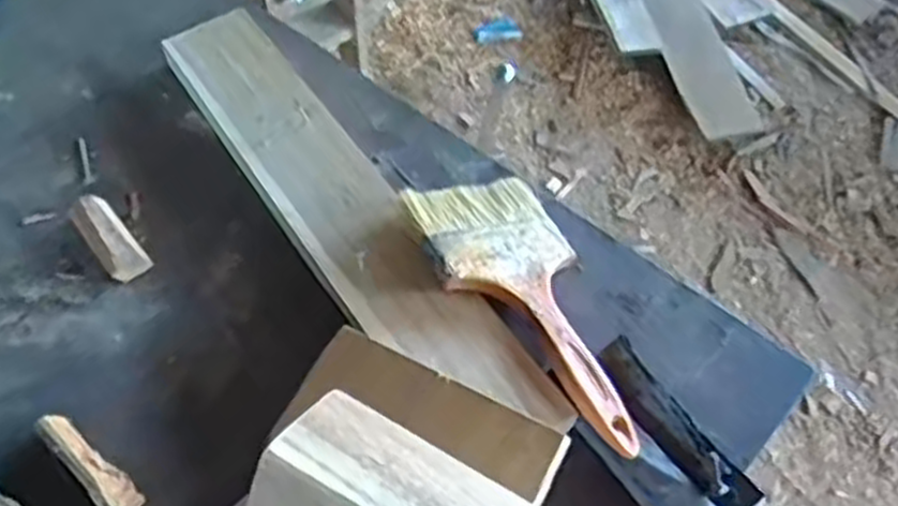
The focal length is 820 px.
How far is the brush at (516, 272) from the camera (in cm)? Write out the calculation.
Edge pixels: (443, 188), (633, 458)
Actual span across the view: about 18.1 cm
Apparent span = sqrt((633 - 443)^2 + (458 - 188)^2) = 330 px
Depth = focal length * actual span / apparent span = 820 * 18.1 / 330 = 45.0 cm
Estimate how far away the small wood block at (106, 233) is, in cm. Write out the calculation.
Edge pixels: (78, 198), (137, 276)
Actual span across the view: about 6.0 cm
Apparent span = sqrt((137 - 78)^2 + (276 - 198)^2) = 98 px
Depth = focal length * actual span / apparent span = 820 * 6.0 / 98 = 50.2 cm
